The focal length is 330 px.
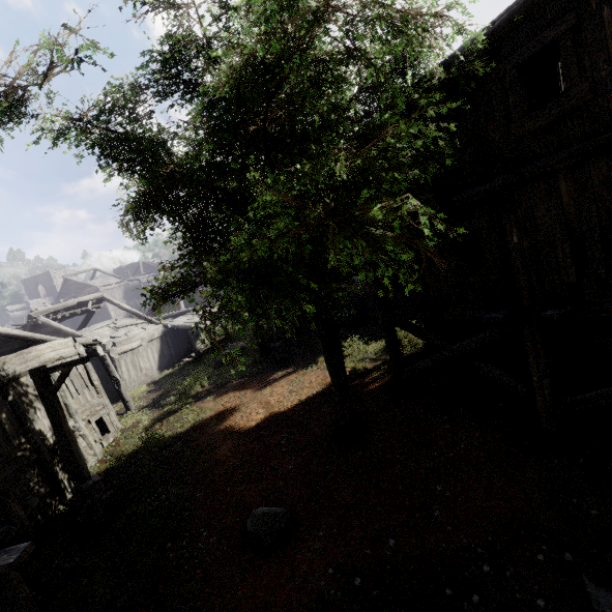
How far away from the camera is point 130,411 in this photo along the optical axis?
17.5 metres

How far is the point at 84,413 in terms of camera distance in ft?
44.4

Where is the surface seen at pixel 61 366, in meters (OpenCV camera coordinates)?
(-6.75, 1.66, 9.06)

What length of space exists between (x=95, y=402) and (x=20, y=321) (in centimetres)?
5594

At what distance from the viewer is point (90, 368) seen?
1500cm

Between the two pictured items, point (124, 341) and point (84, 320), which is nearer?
point (124, 341)

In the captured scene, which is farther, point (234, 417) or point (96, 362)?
point (96, 362)

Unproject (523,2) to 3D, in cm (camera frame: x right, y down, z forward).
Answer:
(385, -537, 594)

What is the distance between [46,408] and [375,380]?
35.3ft

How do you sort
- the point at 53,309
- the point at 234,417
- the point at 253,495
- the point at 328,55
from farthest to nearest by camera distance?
the point at 53,309 → the point at 234,417 → the point at 253,495 → the point at 328,55

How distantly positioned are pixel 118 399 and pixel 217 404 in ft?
27.7

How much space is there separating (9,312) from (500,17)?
232 feet

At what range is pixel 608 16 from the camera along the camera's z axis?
5173 mm

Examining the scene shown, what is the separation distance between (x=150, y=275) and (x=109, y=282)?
7.11 meters

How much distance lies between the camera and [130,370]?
20.9 metres

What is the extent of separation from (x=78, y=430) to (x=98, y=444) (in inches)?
52.2

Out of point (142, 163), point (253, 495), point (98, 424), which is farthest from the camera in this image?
point (98, 424)

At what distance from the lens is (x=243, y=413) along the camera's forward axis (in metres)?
13.8

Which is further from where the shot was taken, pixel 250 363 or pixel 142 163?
pixel 250 363

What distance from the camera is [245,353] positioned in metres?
21.7

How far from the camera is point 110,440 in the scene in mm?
14532

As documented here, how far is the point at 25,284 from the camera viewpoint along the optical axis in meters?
58.8

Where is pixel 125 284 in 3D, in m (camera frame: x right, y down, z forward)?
(-26.59, -3.19, 48.60)
